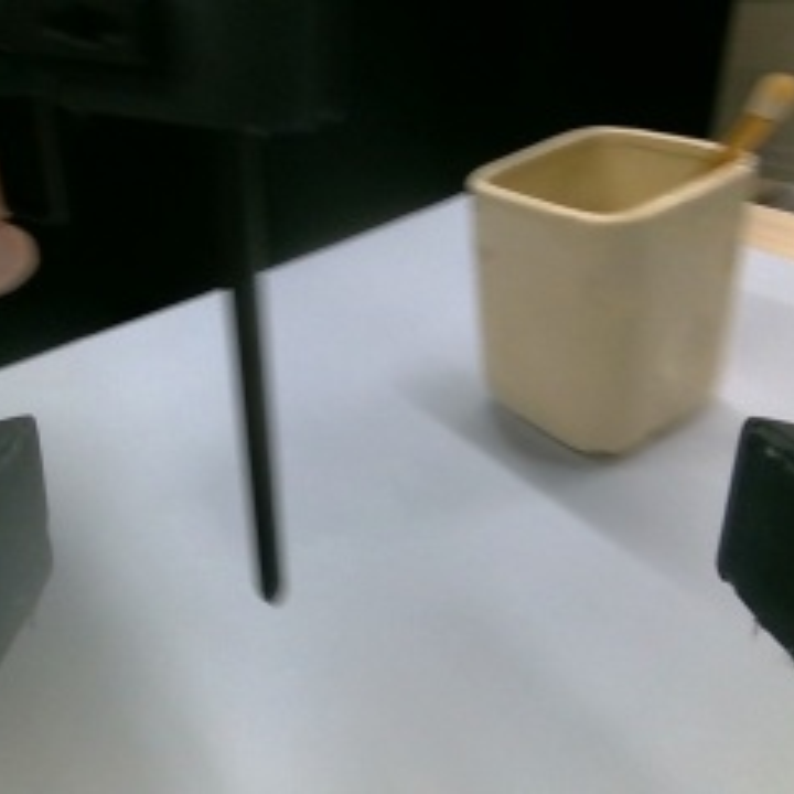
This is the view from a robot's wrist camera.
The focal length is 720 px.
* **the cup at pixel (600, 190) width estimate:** 9.9 cm
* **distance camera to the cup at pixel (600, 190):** 31.9 cm
